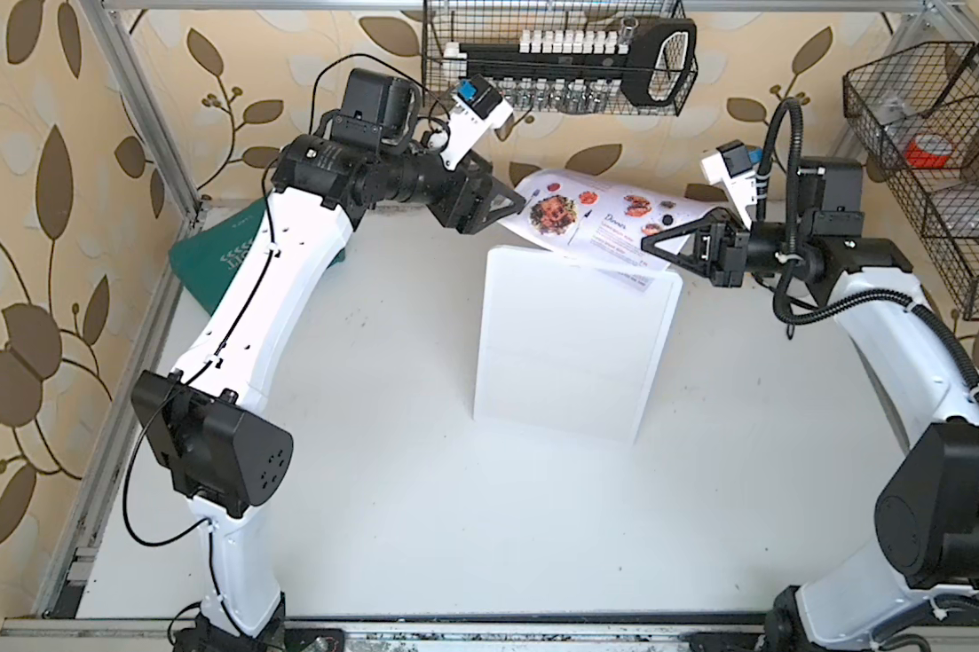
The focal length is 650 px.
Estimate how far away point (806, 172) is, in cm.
67.3
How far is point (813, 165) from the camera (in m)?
0.669
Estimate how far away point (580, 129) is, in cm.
113.7
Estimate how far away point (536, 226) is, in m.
0.767
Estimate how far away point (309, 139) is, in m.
0.571
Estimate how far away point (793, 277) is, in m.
0.641
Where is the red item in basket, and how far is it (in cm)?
(923, 150), 82.2 cm
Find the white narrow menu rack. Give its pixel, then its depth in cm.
(552, 324), 79.3 cm
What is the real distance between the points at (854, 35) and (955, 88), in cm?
18.5
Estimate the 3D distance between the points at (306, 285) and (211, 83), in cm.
69.8
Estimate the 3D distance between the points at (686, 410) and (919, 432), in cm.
52.4
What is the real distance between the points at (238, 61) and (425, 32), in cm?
31.1
